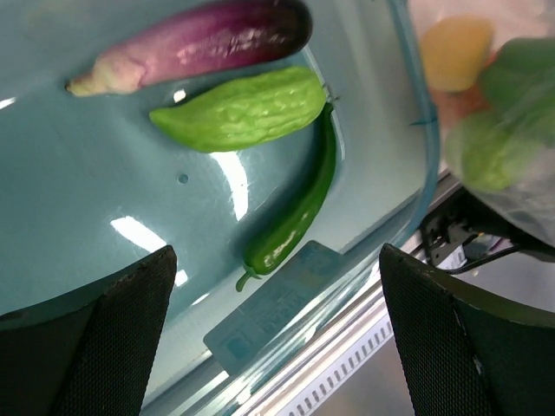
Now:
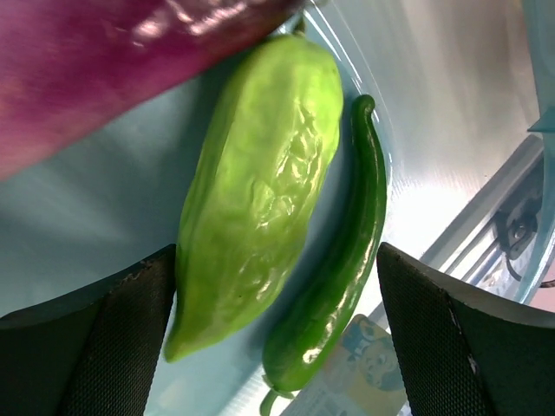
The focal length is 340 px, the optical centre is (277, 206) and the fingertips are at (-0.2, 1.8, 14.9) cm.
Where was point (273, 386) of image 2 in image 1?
[248, 266]
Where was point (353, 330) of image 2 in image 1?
[306, 248]
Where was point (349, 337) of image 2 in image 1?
[302, 252]
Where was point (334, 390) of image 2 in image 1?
[288, 279]
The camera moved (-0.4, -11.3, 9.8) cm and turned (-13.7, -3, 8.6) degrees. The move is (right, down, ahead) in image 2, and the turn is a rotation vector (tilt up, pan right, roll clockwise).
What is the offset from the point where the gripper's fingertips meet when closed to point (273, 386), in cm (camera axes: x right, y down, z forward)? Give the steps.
Match in image 1: (248, 266)
Lens distortion: small
With the camera's turn undone = (248, 266) rotated by (13.7, 3, -8.6) degrees = (269, 187)
Parallax in y = 187 − 386 = -199 px
Pixels from centre = 187 − 206 = -19 px
Depth = (focal length × move down − pixels from centre × move ahead) / parallax = (340 × (-11.3) − (-19) × 9.8) / (-199) = (-3842 − (-186.2)) / (-199) = -3655.8 / (-199) = 18.4 cm
Right of the camera = (x − centre x) × depth / focal length = (273 − 277) × 18.4 / 340 = -0.2 cm
Down from the camera = (y − centre y) × depth / focal length = (386 − 206) × 18.4 / 340 = 9.7 cm
Offset = (right, down, depth) − fingertips = (-0.2, 9.7, 18.4) − (-0.2, 1.8, 14.9) = (0.0, 7.9, 3.5) cm
Would closing now pinch that exact spot? no
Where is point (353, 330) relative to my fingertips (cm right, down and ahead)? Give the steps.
Match in image 1: (306, 248)
Lens distortion: small
With the camera's turn undone = (306, 248) rotated by (13.7, 3, -8.6) degrees = (324, 160)
Parallax in y = 160 − 330 = -170 px
Pixels from centre = 160 − 206 = -46 px
Depth = (focal length × move down − pixels from centre × move ahead) / parallax = (340 × (-11.3) − (-46) × 9.8) / (-170) = (-3842 − (-450.8)) / (-170) = -3391.2 / (-170) = 19.9 cm
Right of the camera = (x − centre x) × depth / focal length = (353 − 277) × 19.9 / 340 = 4.4 cm
Down from the camera = (y − centre y) × depth / focal length = (330 − 206) × 19.9 / 340 = 7.3 cm
Offset = (right, down, depth) − fingertips = (4.4, 7.3, 19.9) − (-0.2, 1.8, 14.9) = (4.6, 5.5, 5.0) cm
Would closing now pinch that exact spot? no
